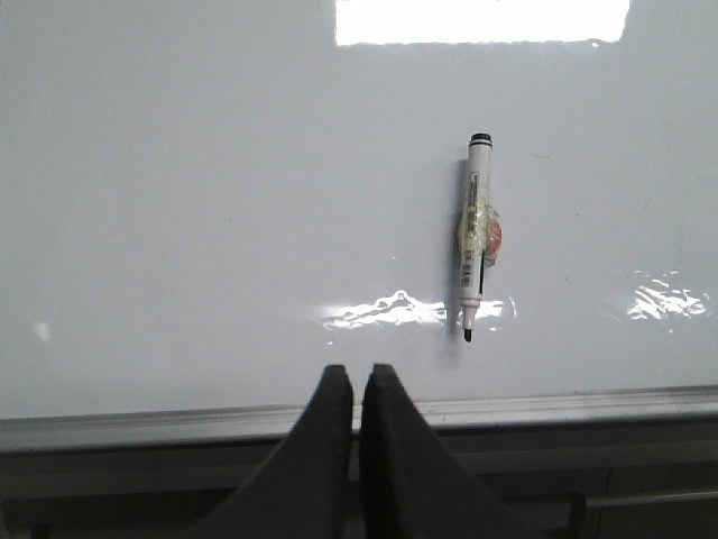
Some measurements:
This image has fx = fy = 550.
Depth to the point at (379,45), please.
401 millimeters
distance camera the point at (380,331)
358 millimeters
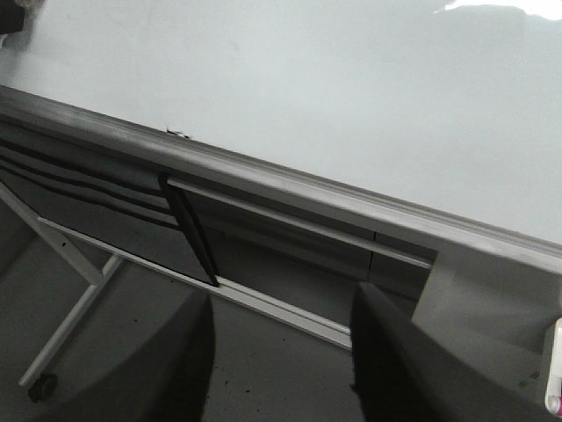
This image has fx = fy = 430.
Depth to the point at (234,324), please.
1104 millimeters
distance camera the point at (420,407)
68 millimeters
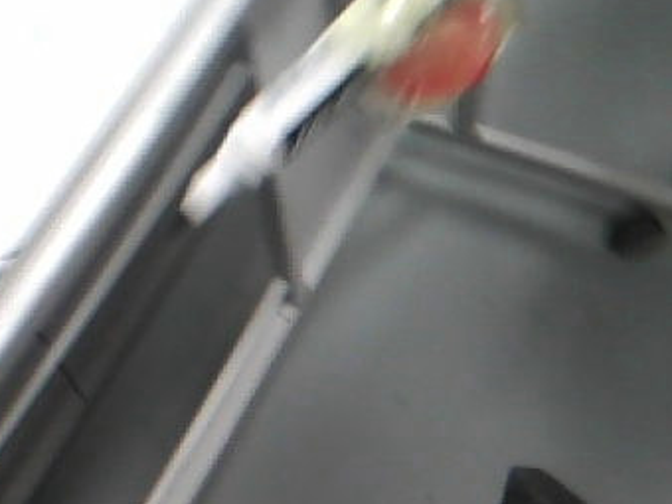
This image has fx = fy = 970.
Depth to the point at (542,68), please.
1439 millimeters
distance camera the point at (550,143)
1370 millimeters
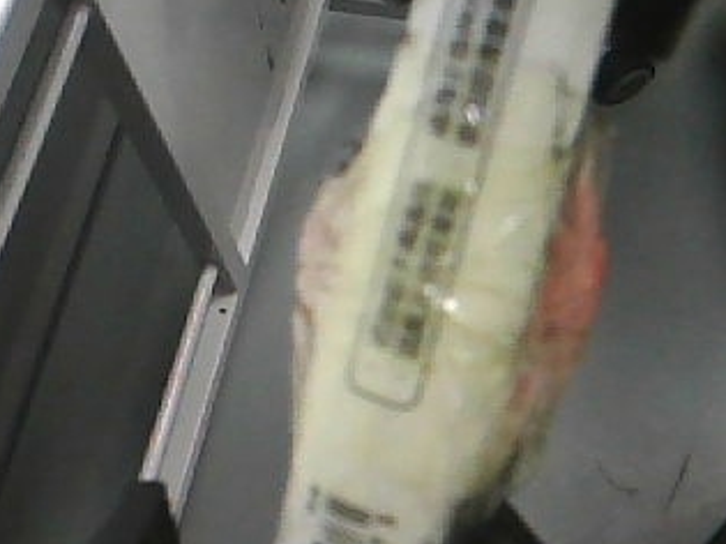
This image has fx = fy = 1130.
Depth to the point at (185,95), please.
561 millimeters
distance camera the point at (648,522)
1030 millimeters
